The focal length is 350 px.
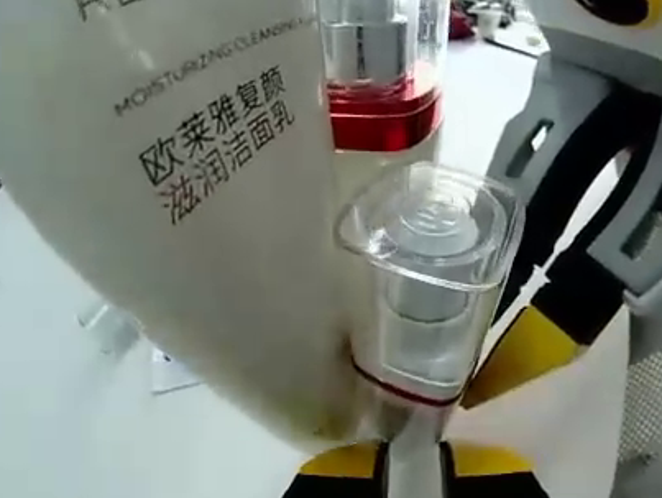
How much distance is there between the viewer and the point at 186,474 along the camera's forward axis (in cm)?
13.4

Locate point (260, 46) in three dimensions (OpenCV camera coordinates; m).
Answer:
(-0.010, -0.025, 0.037)

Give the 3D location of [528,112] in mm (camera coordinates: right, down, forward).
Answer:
(68, -52, 105)

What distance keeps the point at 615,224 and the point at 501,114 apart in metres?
0.344

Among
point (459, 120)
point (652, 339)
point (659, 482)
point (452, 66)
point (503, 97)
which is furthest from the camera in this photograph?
point (452, 66)

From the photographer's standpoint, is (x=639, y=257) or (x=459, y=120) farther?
(x=459, y=120)

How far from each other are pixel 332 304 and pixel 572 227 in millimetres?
229

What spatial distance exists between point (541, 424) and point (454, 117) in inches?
12.80

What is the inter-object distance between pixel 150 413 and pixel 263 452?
0.238ft

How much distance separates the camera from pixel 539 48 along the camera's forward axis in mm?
683

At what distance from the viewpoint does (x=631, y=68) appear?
0.210 feet

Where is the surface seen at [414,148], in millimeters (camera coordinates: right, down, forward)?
(18, -23, 75)

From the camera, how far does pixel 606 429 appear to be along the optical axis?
0.369 ft

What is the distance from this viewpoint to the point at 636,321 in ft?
0.497

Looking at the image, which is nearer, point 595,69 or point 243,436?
point 595,69

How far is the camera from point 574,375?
138mm

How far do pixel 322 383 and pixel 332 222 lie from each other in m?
0.037

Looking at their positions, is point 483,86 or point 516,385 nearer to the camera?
point 516,385

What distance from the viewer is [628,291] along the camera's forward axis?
0.222ft

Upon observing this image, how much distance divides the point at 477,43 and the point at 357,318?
0.860 metres

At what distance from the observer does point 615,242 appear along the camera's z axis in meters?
0.073

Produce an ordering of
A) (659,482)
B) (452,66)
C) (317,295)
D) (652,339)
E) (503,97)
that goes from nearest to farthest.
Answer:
(317,295) < (659,482) < (652,339) < (503,97) < (452,66)

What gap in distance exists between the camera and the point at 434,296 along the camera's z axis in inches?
2.27
